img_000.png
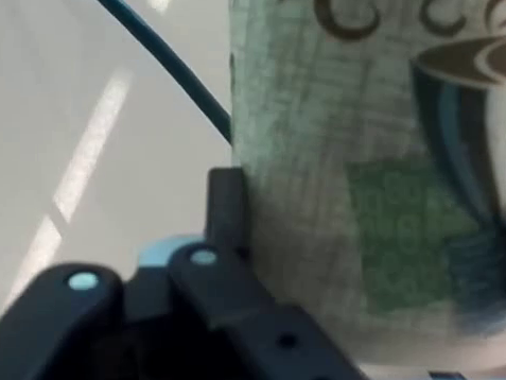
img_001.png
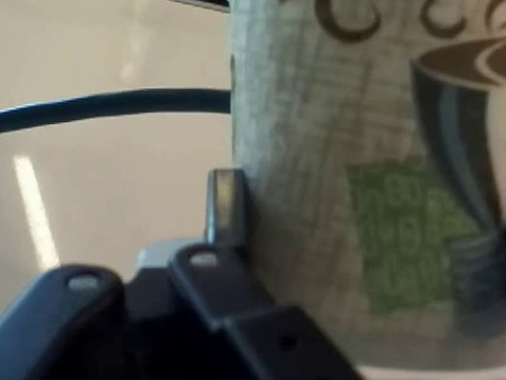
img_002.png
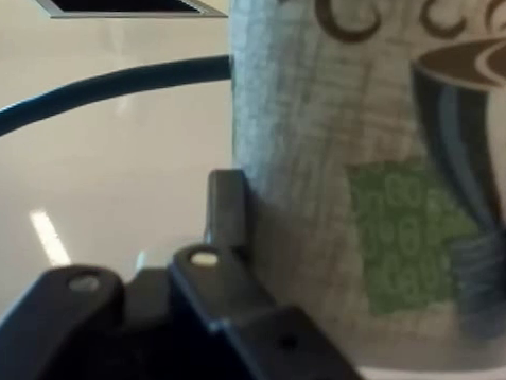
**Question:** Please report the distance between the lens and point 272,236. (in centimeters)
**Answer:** 14.7

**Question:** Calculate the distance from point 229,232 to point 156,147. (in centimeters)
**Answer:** 31.7

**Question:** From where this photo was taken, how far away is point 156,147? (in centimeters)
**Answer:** 44.7

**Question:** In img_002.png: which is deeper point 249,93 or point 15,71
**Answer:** point 15,71

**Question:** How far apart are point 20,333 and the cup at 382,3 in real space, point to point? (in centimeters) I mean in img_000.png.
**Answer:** 7.9

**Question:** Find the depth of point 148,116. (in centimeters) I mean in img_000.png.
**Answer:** 45.2

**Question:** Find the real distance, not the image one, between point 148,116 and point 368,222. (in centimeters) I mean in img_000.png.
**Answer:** 32.5

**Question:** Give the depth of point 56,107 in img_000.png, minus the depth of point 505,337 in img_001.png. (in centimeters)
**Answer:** 26.5

